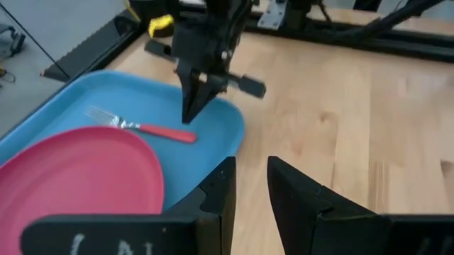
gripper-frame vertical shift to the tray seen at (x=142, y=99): 3.8 cm down.
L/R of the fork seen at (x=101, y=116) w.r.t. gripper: Left.
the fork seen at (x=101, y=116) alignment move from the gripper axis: 24.0 cm left, then 6.2 cm down.
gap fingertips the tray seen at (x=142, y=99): 37.4 cm.
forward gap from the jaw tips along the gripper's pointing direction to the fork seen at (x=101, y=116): 29.8 cm.
